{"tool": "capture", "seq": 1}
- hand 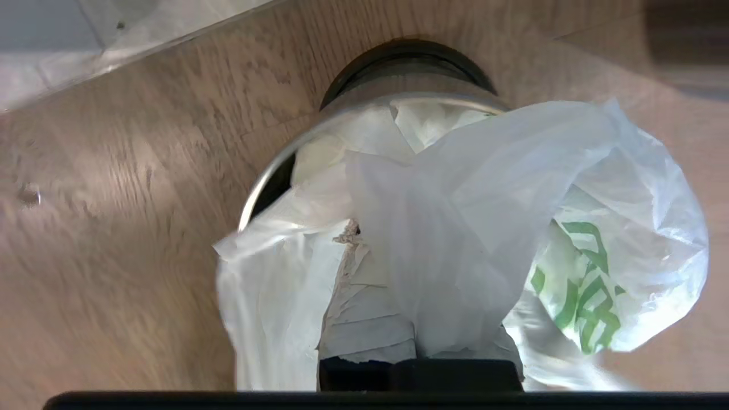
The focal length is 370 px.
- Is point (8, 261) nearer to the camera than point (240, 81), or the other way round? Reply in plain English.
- Of point (240, 81) and point (8, 261), the one in front from the camera's view is point (240, 81).
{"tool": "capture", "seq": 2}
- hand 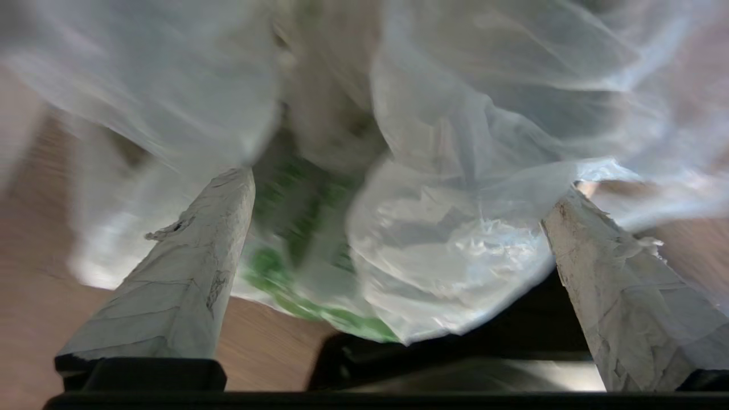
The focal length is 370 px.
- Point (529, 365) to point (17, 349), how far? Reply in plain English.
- Taking depth into account, point (529, 365) and point (17, 349) are 138.8 cm apart.
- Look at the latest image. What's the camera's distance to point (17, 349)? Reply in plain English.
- The estimated depth of point (17, 349) from the camera is 104.9 cm.
